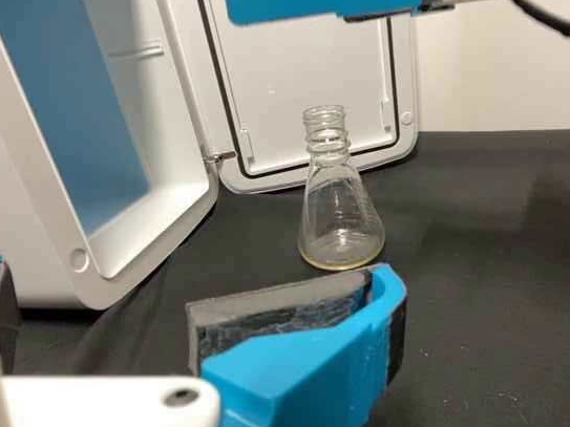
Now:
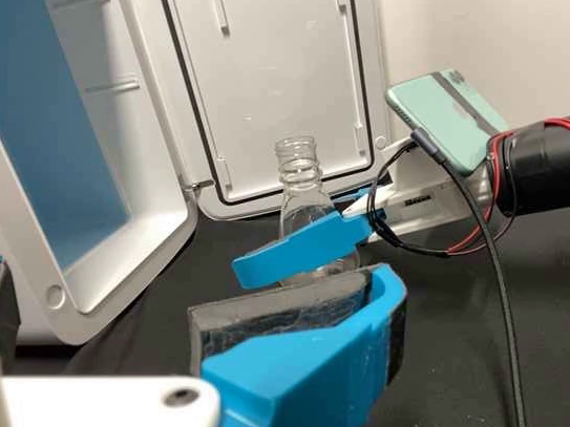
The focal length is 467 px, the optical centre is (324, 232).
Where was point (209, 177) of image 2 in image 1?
[231, 149]
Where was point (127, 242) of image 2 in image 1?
[149, 212]
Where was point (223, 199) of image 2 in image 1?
[245, 172]
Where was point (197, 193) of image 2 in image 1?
[219, 165]
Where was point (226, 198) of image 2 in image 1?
[248, 171]
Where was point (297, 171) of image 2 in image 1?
[325, 141]
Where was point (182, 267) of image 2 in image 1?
[203, 237]
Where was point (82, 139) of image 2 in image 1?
[105, 105]
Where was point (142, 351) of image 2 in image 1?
[164, 318]
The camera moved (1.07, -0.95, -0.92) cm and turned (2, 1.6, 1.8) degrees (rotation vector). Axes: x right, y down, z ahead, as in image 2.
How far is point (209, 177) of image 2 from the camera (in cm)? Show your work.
In image 1: (231, 149)
Lens distortion: small
With the camera's turn undone = (231, 149) rotated by (-2, -1.6, -1.8) degrees = (216, 168)
Parallax in y = 168 − 177 = -9 px, too small to triangulate
Estimated depth ≈ 58.9 cm
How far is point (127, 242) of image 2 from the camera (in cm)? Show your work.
In image 1: (149, 212)
Lens distortion: small
With the camera's turn undone = (149, 212) rotated by (-2, -1.6, -1.8) degrees = (134, 234)
Parallax in y = 234 − 242 = -8 px, too small to triangulate
Estimated depth ≈ 52.7 cm
